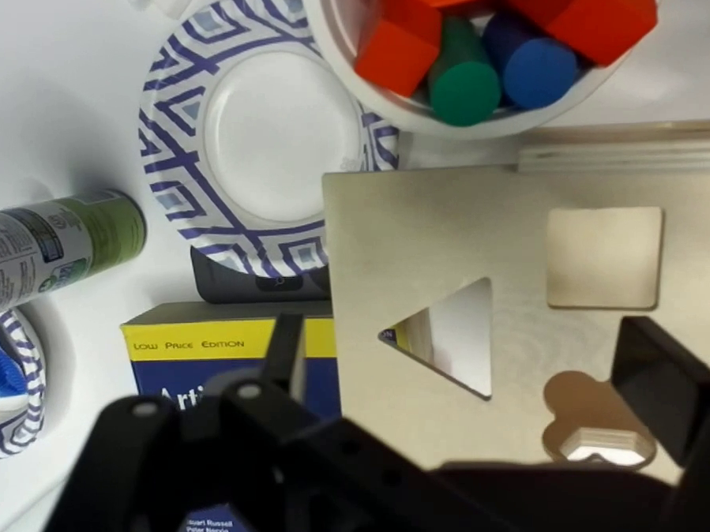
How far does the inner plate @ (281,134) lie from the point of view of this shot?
34.5 centimeters
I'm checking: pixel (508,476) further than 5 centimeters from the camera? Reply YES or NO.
YES
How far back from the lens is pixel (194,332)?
34.8 centimeters
